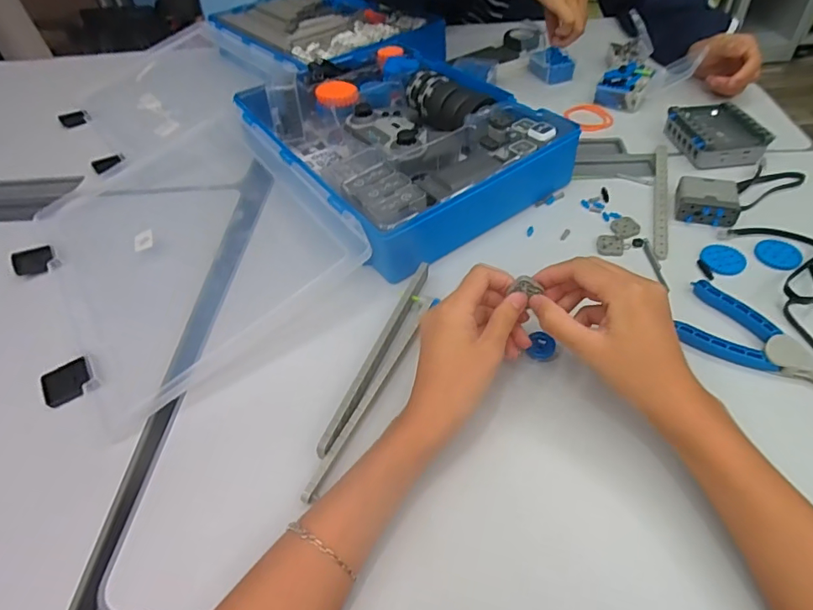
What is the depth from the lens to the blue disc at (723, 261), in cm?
47.4
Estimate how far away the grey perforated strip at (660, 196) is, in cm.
53.1
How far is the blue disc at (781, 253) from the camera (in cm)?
46.7
